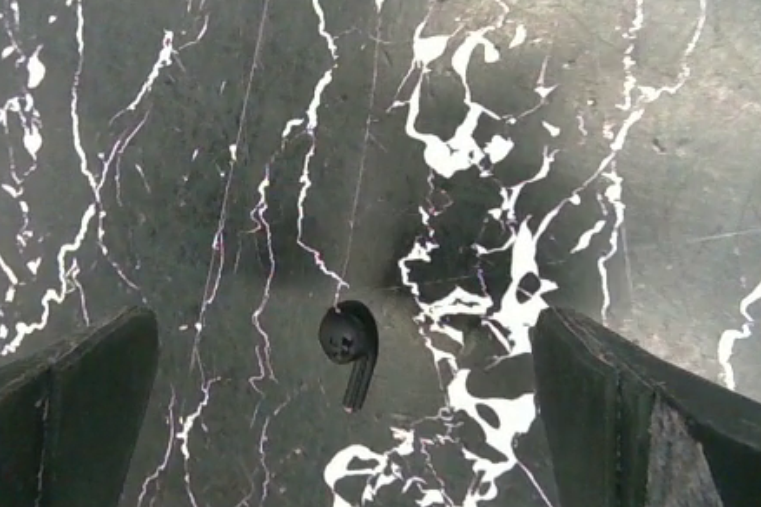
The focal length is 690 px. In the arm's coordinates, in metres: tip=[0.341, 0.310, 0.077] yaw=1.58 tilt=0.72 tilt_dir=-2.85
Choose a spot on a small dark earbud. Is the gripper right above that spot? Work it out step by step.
Small dark earbud: pixel (348, 330)
Going straight down, the gripper lands at: (396, 262)
Gap right in the image ≈ -0.015 m
Gap up in the image ≈ -0.022 m
Image right, in the arm's axes = (cos(yaw), sin(yaw)) = (cos(1.58), sin(1.58)) = (-0.009, 1.000)
Image up, in the arm's axes = (-sin(yaw), cos(yaw)) = (-1.000, -0.009)
Move = gap right × image right + gap up × image up = -0.015 × (-0.009, 1.000) + (-0.022) × (-1.000, -0.009) = (0.022, -0.015) m
Target = tip + move = (0.341, 0.310) + (0.022, -0.015) = (0.363, 0.295) m
Distance to move = √(0.022² + (-0.015)²) = 0.027 m
Lined up (within 0.02 m)? 0.027 ≥ 0.02, so no
